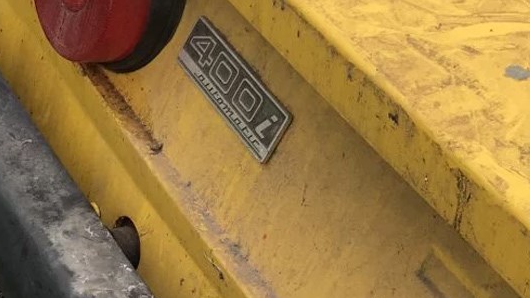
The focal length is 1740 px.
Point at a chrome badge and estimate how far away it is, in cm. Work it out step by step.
Location: (234, 90)
Opposite edges: (192, 29), (276, 145)
Span in the image = sqrt((276 - 192)^2 + (145 - 29)^2) = 143 px
Real span: about 8.7 cm
Distance = focal length * real span / span in the image = 1740 * 8.7 / 143 = 105.9 cm
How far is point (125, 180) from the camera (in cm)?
115.7
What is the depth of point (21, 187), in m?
1.162
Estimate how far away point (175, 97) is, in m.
1.112
